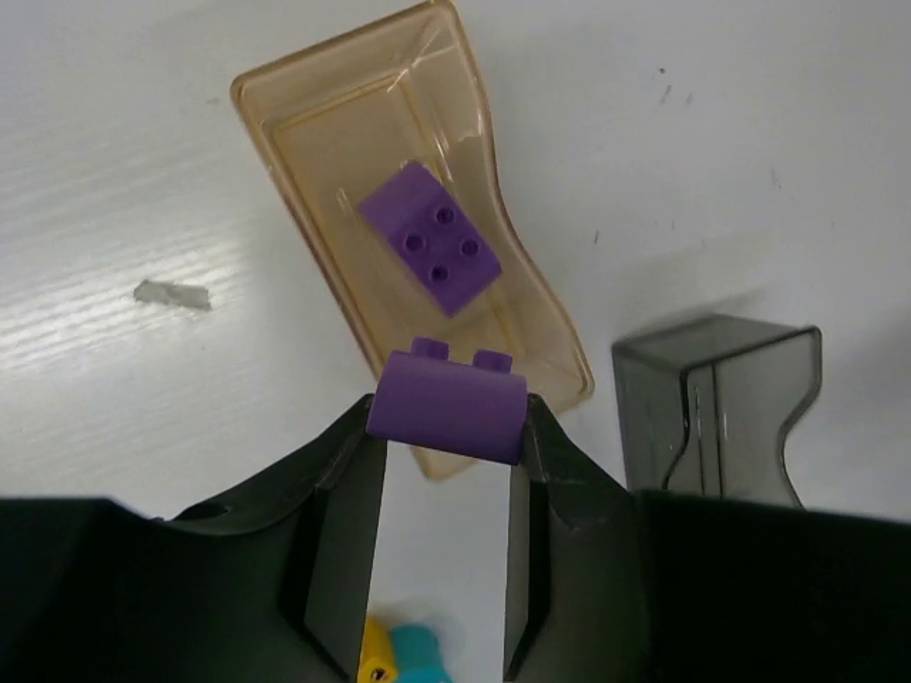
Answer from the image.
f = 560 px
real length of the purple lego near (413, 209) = 61 mm
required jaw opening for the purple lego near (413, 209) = 32 mm
